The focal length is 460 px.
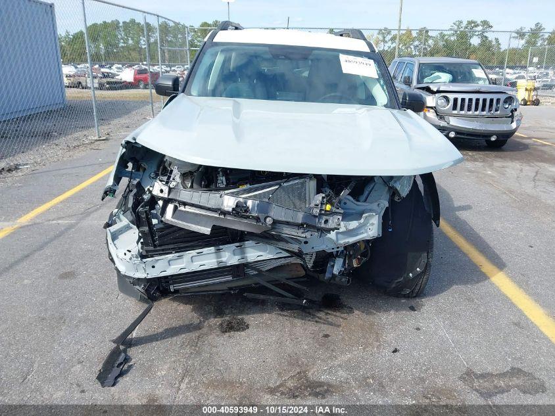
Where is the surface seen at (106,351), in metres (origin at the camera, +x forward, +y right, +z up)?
(3.03, -1.13, -0.95)

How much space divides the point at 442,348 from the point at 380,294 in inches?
30.2

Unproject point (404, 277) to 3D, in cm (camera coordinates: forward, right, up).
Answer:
(354, 98, -54)

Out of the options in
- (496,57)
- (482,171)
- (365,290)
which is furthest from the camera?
(496,57)

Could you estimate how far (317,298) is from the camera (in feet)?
12.1

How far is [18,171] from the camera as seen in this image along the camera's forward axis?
7.59m

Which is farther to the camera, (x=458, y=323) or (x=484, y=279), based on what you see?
(x=484, y=279)

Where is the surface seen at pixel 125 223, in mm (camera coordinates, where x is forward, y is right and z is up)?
(3262, -1084, -108)

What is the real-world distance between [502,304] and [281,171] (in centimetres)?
231

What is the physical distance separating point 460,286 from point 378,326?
107cm

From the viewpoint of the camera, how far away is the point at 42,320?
3.37 metres

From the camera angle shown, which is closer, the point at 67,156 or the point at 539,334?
the point at 539,334

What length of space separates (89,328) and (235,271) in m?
1.18

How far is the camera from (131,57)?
465 inches

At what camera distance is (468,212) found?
595cm

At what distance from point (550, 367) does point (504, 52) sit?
2202 cm

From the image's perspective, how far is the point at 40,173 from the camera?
758 centimetres

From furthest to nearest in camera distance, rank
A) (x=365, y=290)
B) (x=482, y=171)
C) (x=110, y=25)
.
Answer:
(x=110, y=25) > (x=482, y=171) > (x=365, y=290)

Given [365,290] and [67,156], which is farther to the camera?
[67,156]

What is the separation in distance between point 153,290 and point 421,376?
1.80 meters

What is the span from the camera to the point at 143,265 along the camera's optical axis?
2.91 meters

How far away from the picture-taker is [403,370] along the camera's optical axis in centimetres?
291

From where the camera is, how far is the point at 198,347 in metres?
3.09
